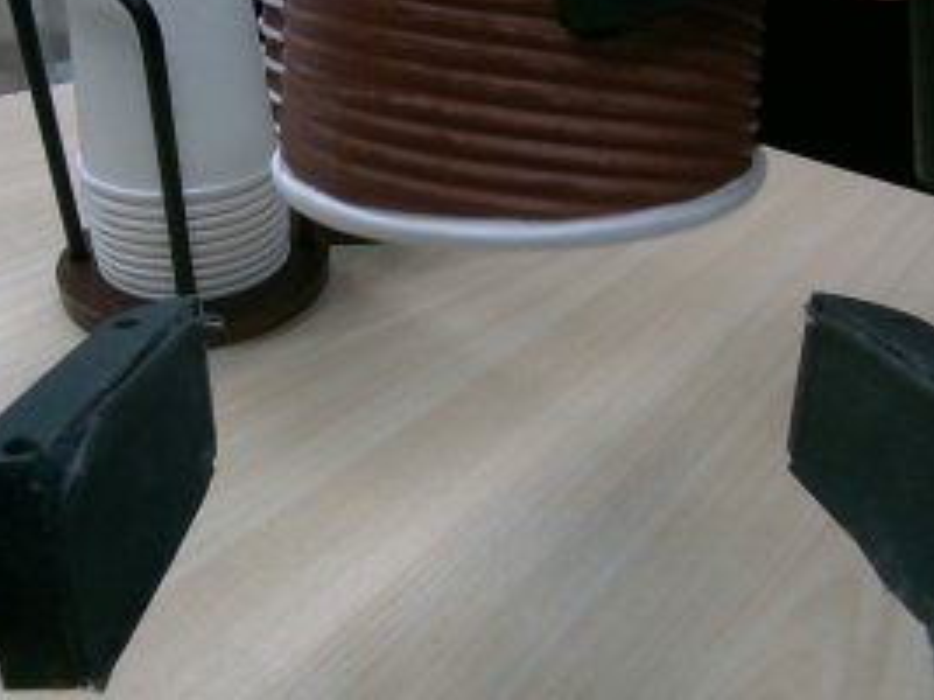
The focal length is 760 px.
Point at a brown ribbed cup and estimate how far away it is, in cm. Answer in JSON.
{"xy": [467, 113], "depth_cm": 10.6}
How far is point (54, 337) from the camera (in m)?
0.28
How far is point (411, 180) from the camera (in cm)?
11.1
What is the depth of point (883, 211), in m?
0.40
